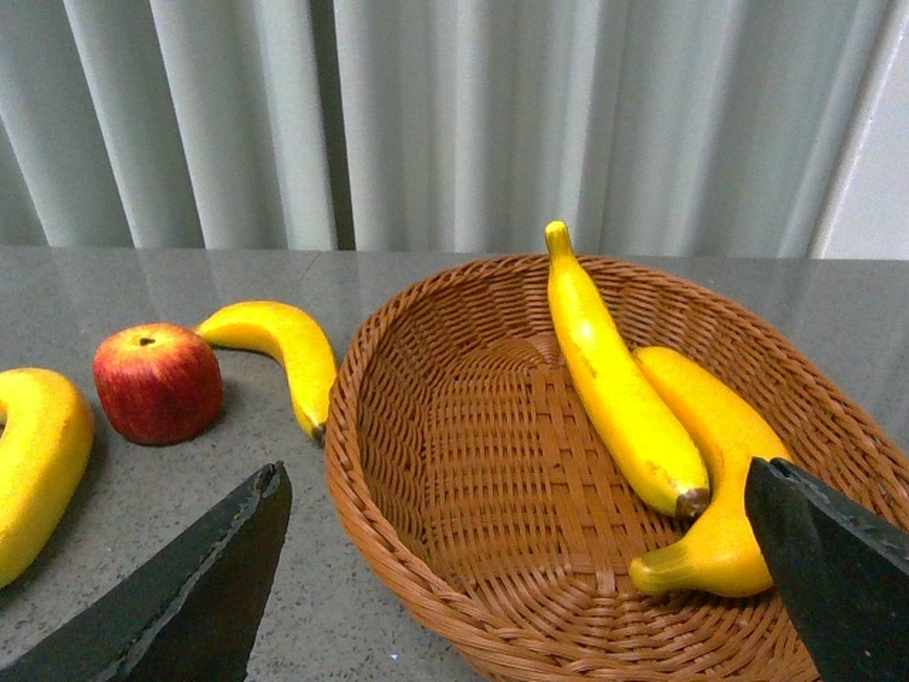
How much up-down offset separates the wicker basket located at (480, 496) from the TCP's approach line in the tool frame? (Unit: mm) A rough figure will do. Format: JSON Positive means up.
Answer: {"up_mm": -147}
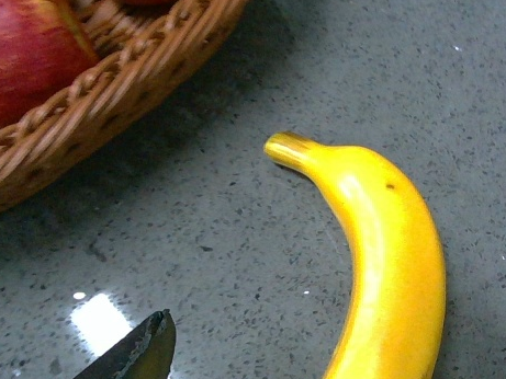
How much up-down offset separates the apple located at (20, 42) from the TCP's approach line in the tool frame? (Unit: mm) A rough figure will do. Format: JSON Positive means up.
Answer: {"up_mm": 46}
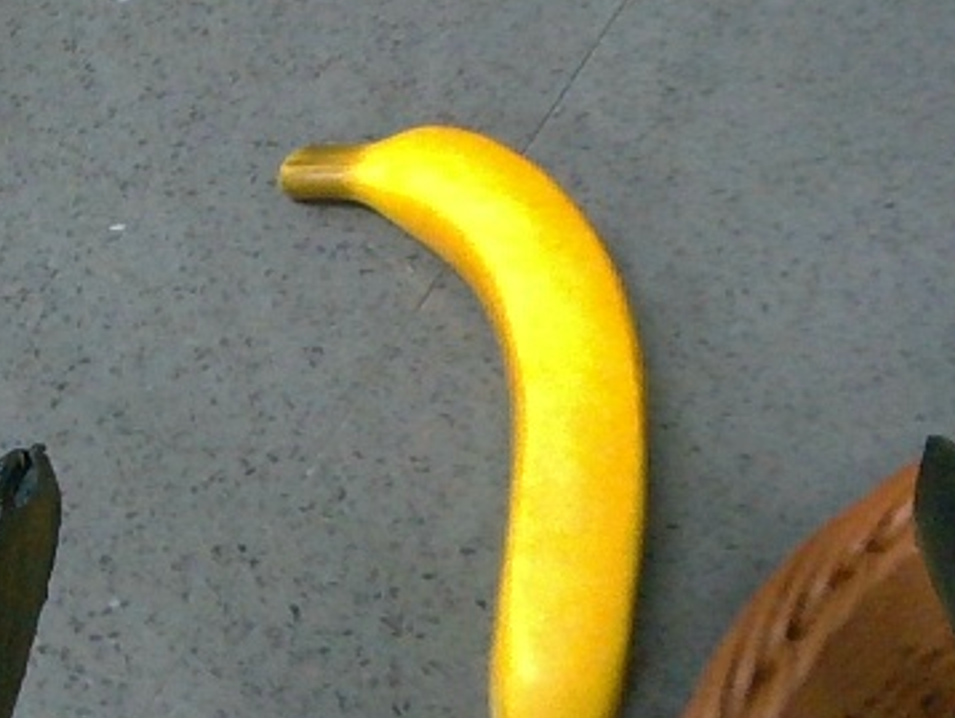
How much up-down offset separates the brown wicker basket located at (785, 679) from the TCP's approach line in the tool frame? (Unit: mm) A rough figure will do. Format: JSON Use signs: + is up.
Answer: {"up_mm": -116}
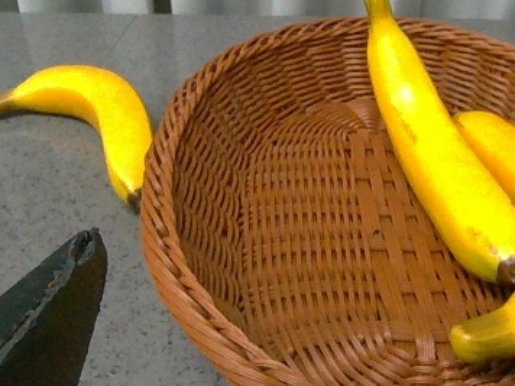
How much up-down offset separates the wicker basket located at (300, 265) from the TCP's approach line in the tool frame? (Unit: mm) A rough figure will do. Format: JSON Count up as positive.
Answer: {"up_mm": -148}
